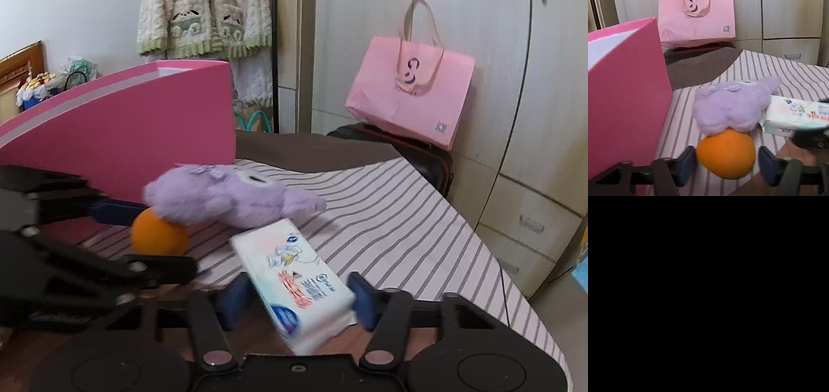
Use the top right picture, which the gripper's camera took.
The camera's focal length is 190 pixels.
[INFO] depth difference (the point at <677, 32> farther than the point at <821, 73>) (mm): 450
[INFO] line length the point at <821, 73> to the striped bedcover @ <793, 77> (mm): 52
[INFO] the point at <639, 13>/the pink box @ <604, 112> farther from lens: point at <639, 13>
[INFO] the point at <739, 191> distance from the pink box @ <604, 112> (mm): 115
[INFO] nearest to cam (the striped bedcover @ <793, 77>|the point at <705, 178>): point at <705, 178>
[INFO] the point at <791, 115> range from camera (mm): 173
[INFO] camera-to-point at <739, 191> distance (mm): 137
